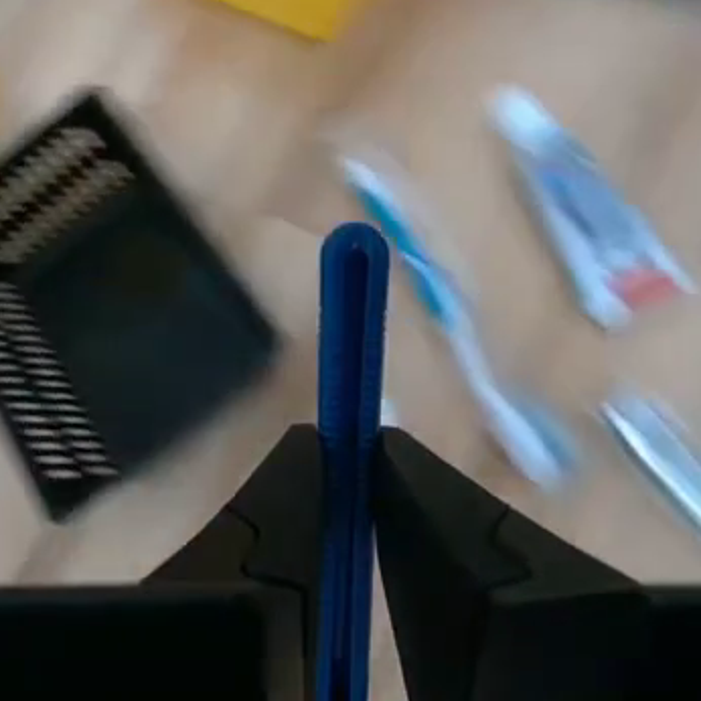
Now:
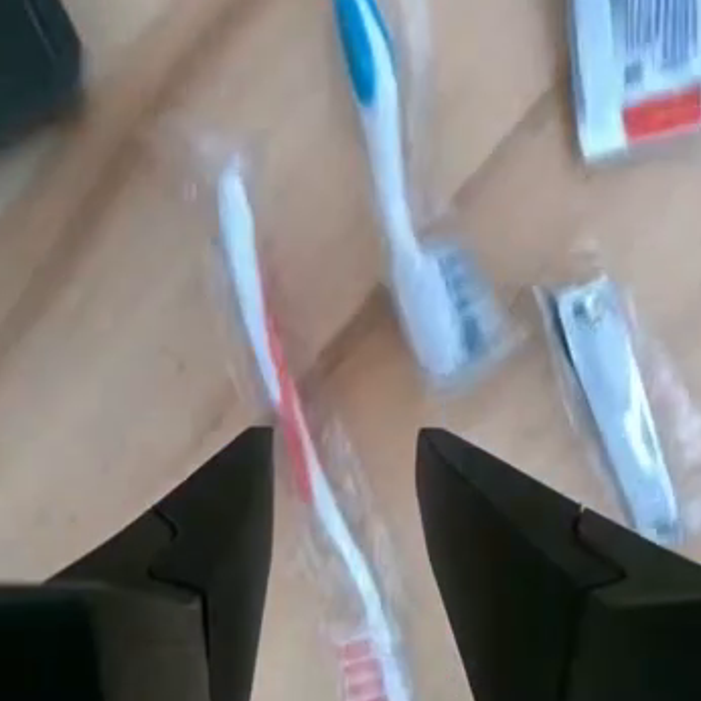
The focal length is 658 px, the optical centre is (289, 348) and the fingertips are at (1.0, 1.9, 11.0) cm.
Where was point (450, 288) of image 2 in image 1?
[535, 428]
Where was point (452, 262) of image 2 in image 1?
[531, 409]
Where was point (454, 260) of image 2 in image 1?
[532, 408]
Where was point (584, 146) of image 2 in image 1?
[601, 320]
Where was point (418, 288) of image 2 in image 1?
[513, 432]
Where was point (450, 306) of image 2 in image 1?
[538, 440]
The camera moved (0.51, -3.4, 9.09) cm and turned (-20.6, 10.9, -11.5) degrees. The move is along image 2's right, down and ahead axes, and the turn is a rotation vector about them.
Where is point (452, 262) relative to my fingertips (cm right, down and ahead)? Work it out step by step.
In image 1: (531, 409)
Lens distortion: small
Corrected for the turn = (531, 409) rotated by (20.6, -10.9, 11.5) degrees = (407, 206)
Disparity in y = 206 - 262 = -56 px
Pixels from centre = 206 - 348 = -142 px
Depth = (focal length * move down - pixels from centre * move ahead) / disparity = (658 * (-3.4) - (-142) * 9.09) / (-56) = (-2237.2 - (-1290.78)) / (-56) = -946.42 / (-56) = 16.9 cm
Right of the camera = (x - centre x) * depth / focal length = (452 - 289) * 16.9 / 658 = 4.2 cm
Down from the camera = (y - centre y) * depth / focal length = (262 - 348) * 16.9 / 658 = -2.2 cm
Offset = (right, down, depth) - fingertips = (4.2, -2.2, 16.9) - (1.0, 1.9, 11.0) = (3.2, -4.1, 5.9) cm
Would the fingertips close on that exact spot? no
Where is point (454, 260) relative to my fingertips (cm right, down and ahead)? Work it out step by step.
In image 1: (532, 408)
Lens distortion: small
Corrected for the turn = (532, 408) rotated by (20.6, -10.9, 11.5) degrees = (408, 205)
Disparity in y = 205 - 260 = -55 px
Pixels from centre = 205 - 348 = -143 px
Depth = (focal length * move down - pixels from centre * move ahead) / disparity = (658 * (-3.4) - (-143) * 9.09) / (-55) = (-2237.2 - (-1299.87)) / (-55) = -937.33 / (-55) = 17.0 cm
Right of the camera = (x - centre x) * depth / focal length = (454 - 289) * 17.0 / 658 = 4.3 cm
Down from the camera = (y - centre y) * depth / focal length = (260 - 348) * 17.0 / 658 = -2.3 cm
Offset = (right, down, depth) - fingertips = (4.3, -2.3, 17.0) - (1.0, 1.9, 11.0) = (3.3, -4.2, 6.0) cm
Would the fingertips close on that exact spot? no
